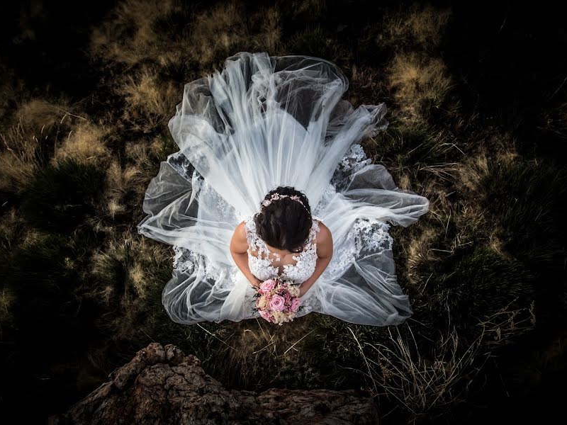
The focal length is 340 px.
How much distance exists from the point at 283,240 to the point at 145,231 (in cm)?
184

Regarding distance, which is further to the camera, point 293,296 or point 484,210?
point 484,210

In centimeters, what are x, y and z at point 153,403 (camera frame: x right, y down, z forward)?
(-97, 142, 250)

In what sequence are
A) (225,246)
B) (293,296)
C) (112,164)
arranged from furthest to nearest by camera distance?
(112,164)
(225,246)
(293,296)

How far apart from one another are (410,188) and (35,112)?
4731 mm

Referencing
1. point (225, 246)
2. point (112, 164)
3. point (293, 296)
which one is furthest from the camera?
point (112, 164)

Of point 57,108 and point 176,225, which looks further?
point 57,108

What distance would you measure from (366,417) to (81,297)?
3157 mm

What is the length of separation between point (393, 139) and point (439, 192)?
791 millimetres

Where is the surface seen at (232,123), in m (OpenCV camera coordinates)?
(-0.54, -0.93, 3.56)

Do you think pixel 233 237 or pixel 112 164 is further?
pixel 112 164

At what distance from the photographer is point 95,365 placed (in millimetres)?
3637

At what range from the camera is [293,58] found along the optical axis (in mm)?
3706

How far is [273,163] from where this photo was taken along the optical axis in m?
3.36

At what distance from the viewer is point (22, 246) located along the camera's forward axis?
12.7 feet

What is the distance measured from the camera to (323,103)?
356cm

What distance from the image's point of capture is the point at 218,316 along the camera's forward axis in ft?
11.3

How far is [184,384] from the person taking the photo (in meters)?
2.66

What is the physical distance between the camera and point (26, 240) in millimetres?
3986

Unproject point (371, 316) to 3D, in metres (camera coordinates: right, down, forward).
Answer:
(0.86, 1.02, 3.39)

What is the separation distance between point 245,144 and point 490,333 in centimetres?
302

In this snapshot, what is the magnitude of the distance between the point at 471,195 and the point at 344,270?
67.0 inches

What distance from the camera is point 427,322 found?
11.4 ft
